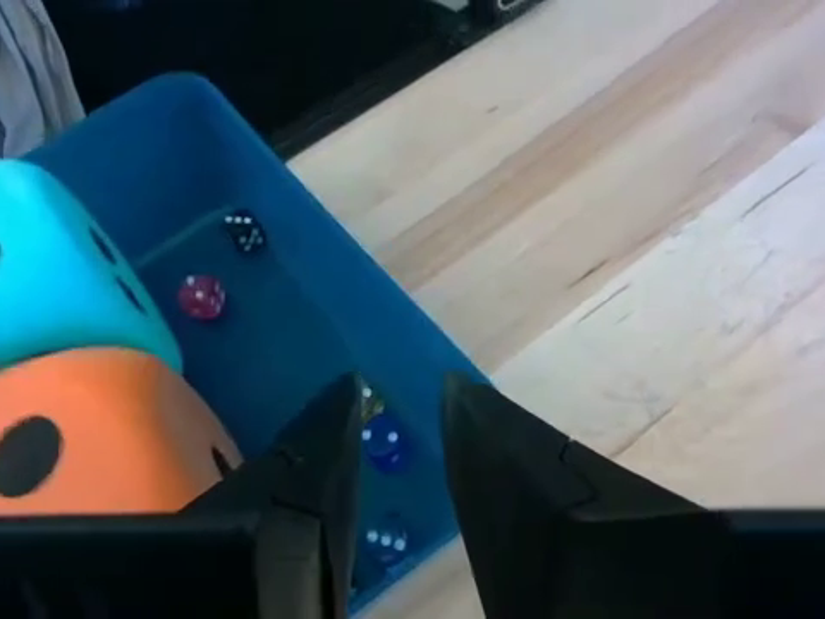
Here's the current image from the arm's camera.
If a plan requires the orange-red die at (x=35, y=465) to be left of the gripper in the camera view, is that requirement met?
Yes
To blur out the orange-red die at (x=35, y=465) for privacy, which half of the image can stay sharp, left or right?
Right
